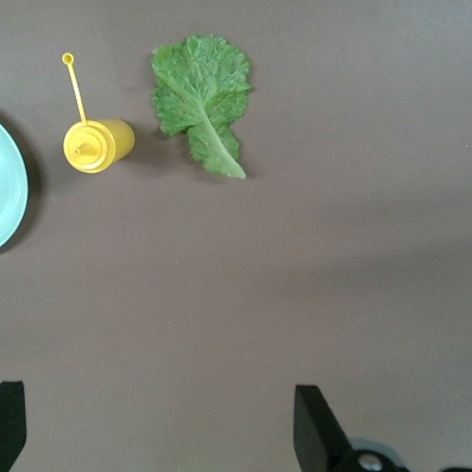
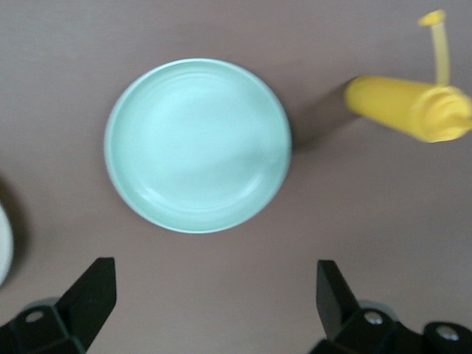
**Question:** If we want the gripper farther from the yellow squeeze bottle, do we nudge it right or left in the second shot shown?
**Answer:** left

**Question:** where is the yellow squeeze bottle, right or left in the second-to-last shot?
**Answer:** left

